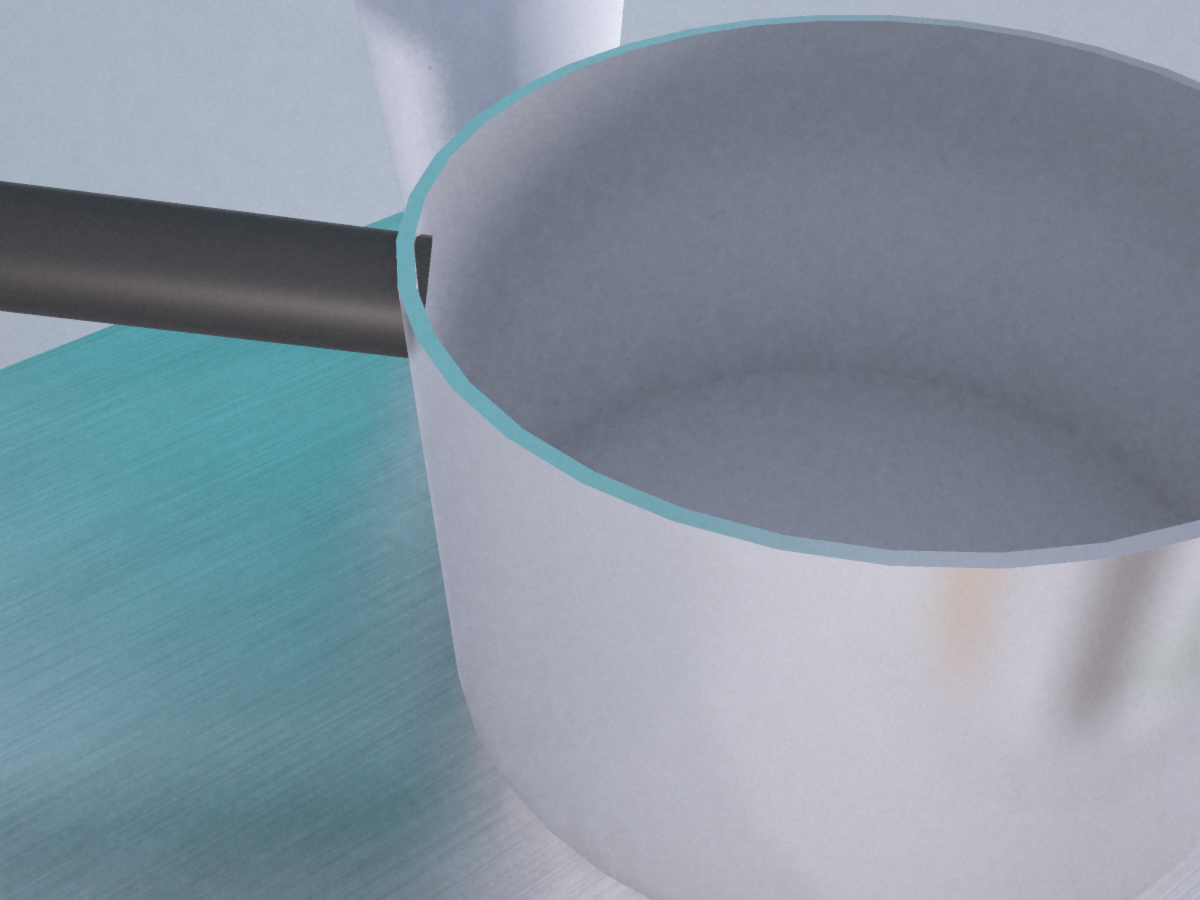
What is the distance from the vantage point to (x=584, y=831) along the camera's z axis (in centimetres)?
27.4

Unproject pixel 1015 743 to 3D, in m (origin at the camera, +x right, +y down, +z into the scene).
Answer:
(0.061, 0.043, 0.225)

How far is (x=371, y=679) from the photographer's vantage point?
1.030 ft

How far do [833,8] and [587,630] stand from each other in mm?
3290

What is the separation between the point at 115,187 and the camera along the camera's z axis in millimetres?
2804

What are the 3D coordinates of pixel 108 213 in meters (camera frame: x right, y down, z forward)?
(-0.082, -0.039, 0.257)

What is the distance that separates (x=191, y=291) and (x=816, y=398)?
170 millimetres

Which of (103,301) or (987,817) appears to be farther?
(103,301)

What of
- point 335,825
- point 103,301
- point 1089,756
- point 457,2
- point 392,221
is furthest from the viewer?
point 392,221

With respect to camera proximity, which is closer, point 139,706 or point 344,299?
point 344,299

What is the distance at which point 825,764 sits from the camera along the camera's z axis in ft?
0.756

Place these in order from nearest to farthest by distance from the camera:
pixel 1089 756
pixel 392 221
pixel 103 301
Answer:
pixel 1089 756
pixel 103 301
pixel 392 221

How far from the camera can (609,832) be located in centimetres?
26.7

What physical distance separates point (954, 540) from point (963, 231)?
0.235 feet

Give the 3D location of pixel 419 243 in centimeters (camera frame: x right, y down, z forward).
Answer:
(-3.1, -3.6, 26.5)

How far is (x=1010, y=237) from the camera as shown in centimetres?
34.7

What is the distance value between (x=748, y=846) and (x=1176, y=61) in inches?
125.66

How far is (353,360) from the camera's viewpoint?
1.307 feet

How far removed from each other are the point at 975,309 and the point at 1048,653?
16.4 cm

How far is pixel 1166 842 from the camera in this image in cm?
26.4

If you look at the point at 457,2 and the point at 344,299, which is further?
the point at 457,2

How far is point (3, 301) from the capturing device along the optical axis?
0.846 ft

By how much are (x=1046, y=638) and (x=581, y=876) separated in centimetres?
10.5
